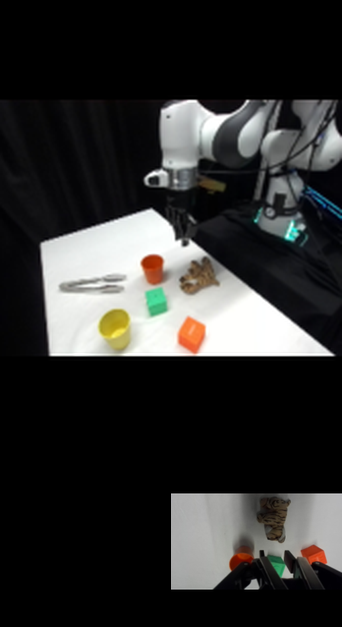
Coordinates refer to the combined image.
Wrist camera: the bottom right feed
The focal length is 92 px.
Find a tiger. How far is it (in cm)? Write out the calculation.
Location: (273, 518)
Opposite edges: (257, 516), (285, 520)
Size in the image = sqrt((285 - 257)^2 + (520 - 516)^2) = 28 px
True size: about 8.6 cm
Depth = focal length * true size / size in the image = 92 * 8.6 / 28 = 28.3 cm
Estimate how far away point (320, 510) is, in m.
0.315
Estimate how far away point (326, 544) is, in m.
0.356
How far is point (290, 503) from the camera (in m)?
0.303
